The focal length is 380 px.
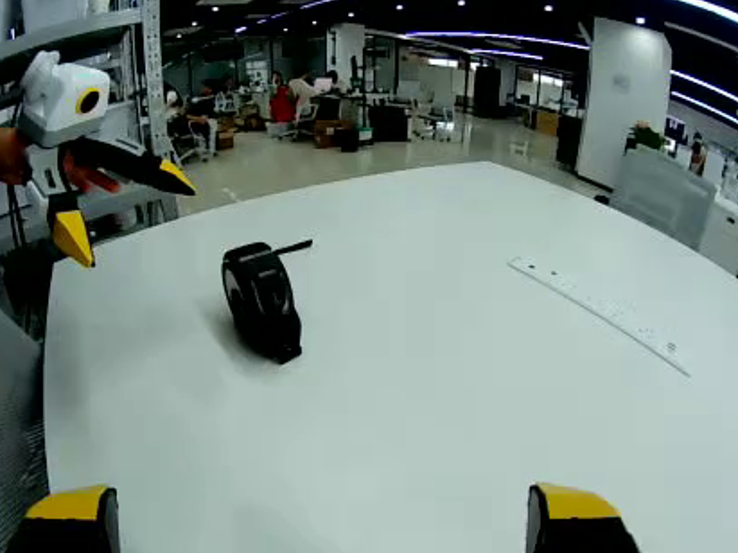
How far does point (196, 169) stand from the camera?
3672mm

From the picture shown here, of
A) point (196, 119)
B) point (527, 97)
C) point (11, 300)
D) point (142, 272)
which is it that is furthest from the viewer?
point (527, 97)

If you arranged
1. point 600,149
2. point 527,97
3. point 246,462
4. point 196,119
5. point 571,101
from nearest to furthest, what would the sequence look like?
point 246,462 → point 196,119 → point 600,149 → point 571,101 → point 527,97

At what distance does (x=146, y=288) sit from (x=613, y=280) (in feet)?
2.158

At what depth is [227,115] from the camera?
5037mm

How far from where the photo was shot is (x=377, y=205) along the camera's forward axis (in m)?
0.684

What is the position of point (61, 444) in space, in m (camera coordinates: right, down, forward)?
(-0.242, 0.129, 0.207)

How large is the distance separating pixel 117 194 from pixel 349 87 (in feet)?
15.911

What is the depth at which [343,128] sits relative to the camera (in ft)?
14.230

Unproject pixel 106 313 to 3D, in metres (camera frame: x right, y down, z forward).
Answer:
(-0.302, 0.037, 0.363)

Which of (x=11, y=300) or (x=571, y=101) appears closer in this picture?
(x=11, y=300)

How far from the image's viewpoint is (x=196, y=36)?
4.829 metres

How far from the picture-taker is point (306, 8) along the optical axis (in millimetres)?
5124

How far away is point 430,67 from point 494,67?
3.694 feet

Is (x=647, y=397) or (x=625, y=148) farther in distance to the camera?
(x=625, y=148)

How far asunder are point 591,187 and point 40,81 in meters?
5.253

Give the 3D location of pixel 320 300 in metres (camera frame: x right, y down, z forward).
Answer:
(-0.052, 0.026, 0.407)

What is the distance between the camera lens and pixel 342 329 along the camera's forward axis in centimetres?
36.6

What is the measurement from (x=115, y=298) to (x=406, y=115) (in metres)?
5.017

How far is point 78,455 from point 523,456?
13.44 inches

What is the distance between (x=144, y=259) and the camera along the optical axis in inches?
18.76

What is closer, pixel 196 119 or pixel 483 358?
pixel 483 358

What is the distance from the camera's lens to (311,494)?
0.212m
